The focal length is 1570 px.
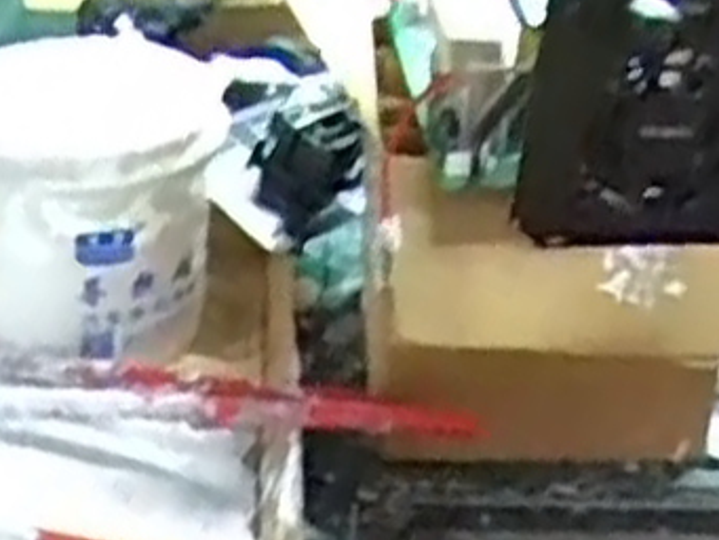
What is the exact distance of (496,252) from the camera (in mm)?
580

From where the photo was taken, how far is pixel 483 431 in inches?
24.76

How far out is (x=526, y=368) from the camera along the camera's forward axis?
57.4 cm

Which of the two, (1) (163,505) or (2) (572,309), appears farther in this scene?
(1) (163,505)

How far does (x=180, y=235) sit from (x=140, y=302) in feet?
0.116

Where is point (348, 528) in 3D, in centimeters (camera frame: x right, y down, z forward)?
(-0.4, 10.6, 64.2)

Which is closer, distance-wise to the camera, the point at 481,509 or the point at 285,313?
the point at 481,509

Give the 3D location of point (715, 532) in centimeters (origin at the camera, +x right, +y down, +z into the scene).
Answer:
(14.7, 10.8, 65.0)

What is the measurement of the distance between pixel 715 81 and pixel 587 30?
0.254 ft

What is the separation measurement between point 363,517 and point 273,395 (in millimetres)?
67

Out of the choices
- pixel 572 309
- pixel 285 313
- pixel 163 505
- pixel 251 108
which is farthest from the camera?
pixel 251 108

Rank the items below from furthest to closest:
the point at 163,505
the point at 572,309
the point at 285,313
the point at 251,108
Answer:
the point at 251,108 → the point at 285,313 → the point at 163,505 → the point at 572,309

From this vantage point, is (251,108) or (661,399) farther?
(251,108)

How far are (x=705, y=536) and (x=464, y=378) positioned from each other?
139 millimetres

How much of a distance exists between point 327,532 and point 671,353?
0.525 feet

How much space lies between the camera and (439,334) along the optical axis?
55.7 cm

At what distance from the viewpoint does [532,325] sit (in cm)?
56.2

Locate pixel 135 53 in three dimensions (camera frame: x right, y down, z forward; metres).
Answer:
(-0.107, -0.103, 0.746)

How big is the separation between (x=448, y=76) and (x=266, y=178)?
0.679ft

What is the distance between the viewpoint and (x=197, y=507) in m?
0.628

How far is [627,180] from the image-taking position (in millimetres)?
527

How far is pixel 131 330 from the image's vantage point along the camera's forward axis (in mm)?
704

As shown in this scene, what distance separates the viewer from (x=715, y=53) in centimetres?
52.6
